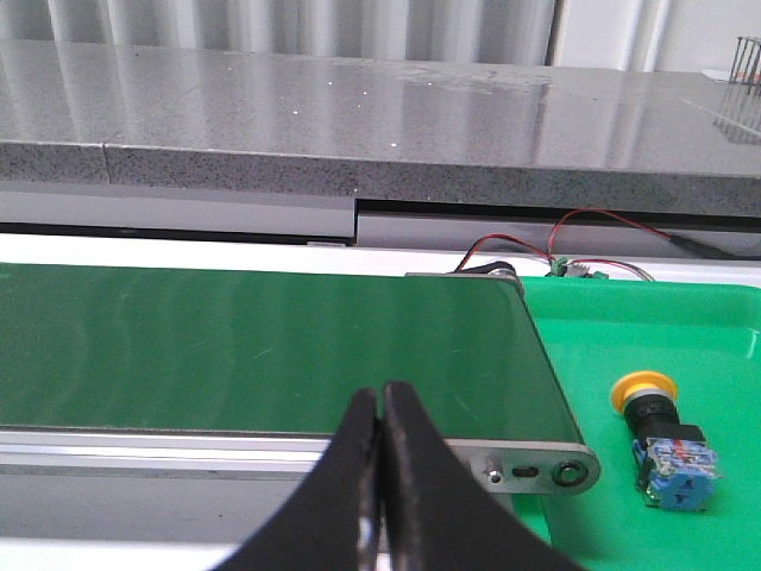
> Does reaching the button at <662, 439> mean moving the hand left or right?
Confirmed: right.
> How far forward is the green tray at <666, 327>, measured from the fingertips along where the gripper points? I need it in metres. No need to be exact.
0.32 m or so.
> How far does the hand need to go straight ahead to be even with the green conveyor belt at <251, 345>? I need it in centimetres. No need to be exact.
About 18 cm, forward only.
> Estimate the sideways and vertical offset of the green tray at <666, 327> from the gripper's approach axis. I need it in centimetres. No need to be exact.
To line the gripper up with the green tray at <666, 327> in its own frame, it should move 22 cm to the right and 13 cm down.
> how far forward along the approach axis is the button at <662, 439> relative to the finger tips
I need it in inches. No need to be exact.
About 7 in, forward only.
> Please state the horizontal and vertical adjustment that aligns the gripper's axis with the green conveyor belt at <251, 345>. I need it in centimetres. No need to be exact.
Go 7 cm to the left and 8 cm down.
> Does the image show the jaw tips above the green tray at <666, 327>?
No.
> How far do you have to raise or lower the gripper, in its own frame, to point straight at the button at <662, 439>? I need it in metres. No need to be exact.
For the arm to point straight at the button at <662, 439>, its up/down shift in the tool frame is 0.12 m down.
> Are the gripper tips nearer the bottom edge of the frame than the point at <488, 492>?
No.
